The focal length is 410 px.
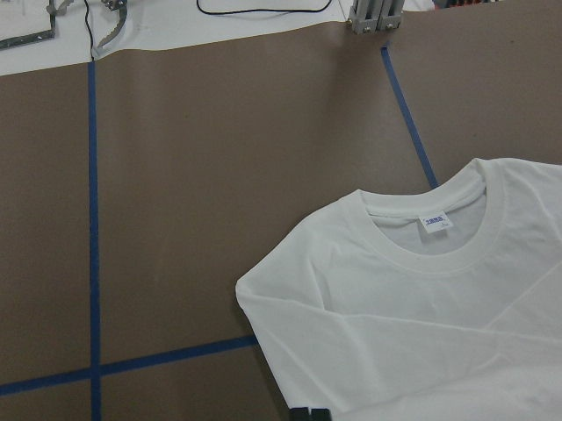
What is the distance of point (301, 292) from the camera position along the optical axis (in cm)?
43.1

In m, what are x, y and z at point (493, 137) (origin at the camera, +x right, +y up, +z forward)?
(0.264, 0.095, 0.510)

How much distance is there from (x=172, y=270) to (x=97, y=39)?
1.636 ft

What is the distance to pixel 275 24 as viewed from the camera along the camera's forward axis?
731 mm

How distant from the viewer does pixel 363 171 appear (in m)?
0.494

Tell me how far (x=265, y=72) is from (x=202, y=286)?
299mm

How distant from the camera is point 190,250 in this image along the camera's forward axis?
455 mm

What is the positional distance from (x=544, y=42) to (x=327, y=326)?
505 mm

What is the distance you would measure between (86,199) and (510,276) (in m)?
0.484

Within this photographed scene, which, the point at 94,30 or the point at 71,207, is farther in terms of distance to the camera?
the point at 94,30

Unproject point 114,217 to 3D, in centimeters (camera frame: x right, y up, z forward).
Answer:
(-19.3, -0.5, 47.2)

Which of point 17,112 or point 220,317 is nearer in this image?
point 220,317

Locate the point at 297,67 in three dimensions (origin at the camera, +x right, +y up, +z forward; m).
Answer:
(0.021, 0.199, 0.556)

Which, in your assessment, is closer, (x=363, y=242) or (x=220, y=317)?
(x=220, y=317)

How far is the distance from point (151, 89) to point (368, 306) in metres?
0.390

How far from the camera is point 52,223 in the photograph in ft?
1.542

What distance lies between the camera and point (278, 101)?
0.534 metres

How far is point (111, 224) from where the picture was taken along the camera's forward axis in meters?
0.468

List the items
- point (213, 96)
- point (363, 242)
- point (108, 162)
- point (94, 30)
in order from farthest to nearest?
point (94, 30)
point (213, 96)
point (108, 162)
point (363, 242)

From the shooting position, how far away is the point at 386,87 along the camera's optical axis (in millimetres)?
541

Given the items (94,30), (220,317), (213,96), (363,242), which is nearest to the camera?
(220,317)

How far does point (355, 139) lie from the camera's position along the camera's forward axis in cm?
51.1

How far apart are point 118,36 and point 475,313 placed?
0.705 m
